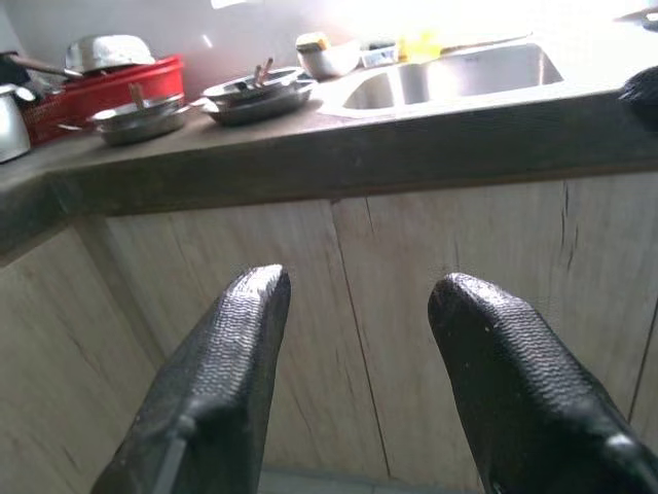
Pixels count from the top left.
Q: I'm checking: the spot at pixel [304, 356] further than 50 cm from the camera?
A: yes
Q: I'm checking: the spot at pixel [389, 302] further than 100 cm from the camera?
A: no
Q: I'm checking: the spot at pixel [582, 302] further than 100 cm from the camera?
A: no
